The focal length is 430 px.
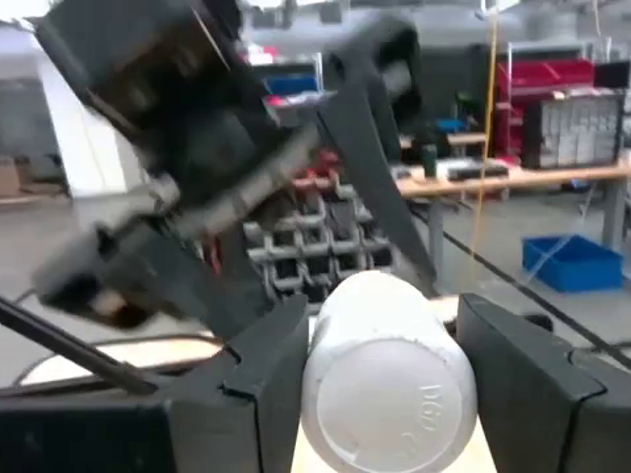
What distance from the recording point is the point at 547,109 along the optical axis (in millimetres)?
2223

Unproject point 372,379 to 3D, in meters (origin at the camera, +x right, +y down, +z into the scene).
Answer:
(0.011, 0.028, 0.083)

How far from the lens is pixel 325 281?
229.0 cm

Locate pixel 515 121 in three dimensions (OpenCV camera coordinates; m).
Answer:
(2.226, -1.275, 4.541)

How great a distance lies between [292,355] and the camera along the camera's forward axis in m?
0.082

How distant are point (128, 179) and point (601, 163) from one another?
5545 mm

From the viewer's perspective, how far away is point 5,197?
5809 millimetres

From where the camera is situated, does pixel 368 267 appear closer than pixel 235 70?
No

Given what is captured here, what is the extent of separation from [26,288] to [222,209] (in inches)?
150.00

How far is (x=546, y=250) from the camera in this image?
2.776 m

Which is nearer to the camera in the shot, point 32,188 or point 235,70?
point 235,70

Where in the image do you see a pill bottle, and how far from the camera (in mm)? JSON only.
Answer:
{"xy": [380, 361], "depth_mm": 83}

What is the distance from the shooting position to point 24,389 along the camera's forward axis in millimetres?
615

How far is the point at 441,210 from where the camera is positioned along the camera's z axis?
2.619 meters

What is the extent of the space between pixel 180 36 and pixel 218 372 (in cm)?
12.1

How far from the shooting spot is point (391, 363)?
8.3 centimetres

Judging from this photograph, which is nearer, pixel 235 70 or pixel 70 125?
pixel 235 70

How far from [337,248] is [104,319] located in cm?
206.5
